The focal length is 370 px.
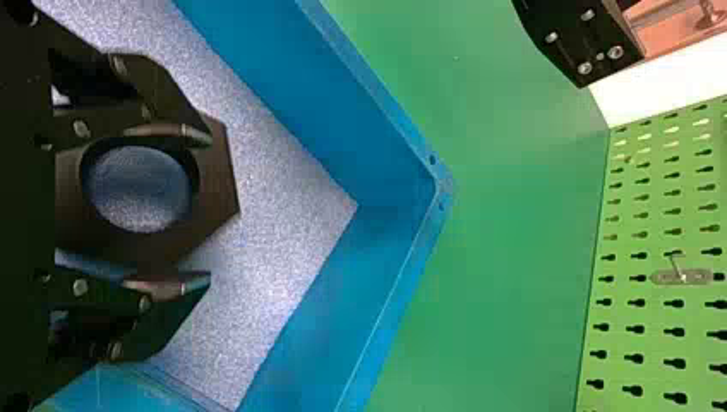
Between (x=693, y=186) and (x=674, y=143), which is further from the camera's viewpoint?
(x=674, y=143)

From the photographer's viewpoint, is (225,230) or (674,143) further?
(674,143)

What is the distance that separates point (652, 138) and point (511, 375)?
70.0 centimetres

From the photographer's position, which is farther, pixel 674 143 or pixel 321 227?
pixel 674 143

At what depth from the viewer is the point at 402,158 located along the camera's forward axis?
10.93 inches

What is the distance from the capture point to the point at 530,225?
23.16 inches

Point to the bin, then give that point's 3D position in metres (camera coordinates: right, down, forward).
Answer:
(378, 232), at (0.010, 0.018, 0.293)

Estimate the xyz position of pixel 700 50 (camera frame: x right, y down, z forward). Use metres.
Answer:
(0.993, -0.471, 1.087)

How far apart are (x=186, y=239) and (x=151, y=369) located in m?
0.07

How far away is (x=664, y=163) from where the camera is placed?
0.77 metres

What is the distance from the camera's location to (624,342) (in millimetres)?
590

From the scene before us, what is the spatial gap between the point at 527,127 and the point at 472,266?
31.4 cm

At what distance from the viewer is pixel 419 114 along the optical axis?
1.512ft

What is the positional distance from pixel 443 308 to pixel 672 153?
70.2 centimetres

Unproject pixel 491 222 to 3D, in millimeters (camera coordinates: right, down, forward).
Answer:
(176, 18, 516)

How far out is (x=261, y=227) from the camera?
28.2cm

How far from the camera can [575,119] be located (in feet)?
2.63

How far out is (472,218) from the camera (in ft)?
1.60

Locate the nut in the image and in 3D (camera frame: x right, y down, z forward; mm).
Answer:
(215, 187), at (-94, -13, 231)
